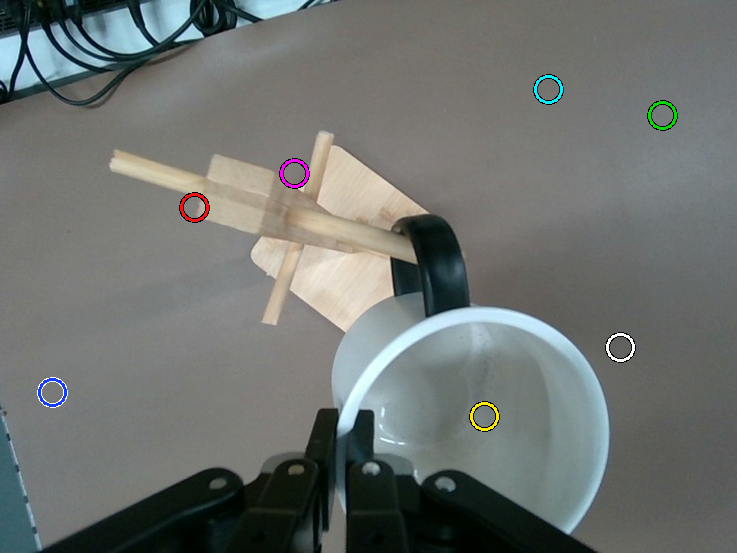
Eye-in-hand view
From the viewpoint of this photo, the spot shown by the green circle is 480 mm away.
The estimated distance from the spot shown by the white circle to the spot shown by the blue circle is 669 mm.
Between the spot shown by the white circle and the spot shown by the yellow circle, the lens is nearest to the spot shown by the yellow circle.
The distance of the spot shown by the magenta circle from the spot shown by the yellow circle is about 373 mm.
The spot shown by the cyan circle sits 487 mm from the camera.
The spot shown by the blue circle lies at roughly 538 mm from the camera.
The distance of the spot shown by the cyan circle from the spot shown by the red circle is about 422 mm.
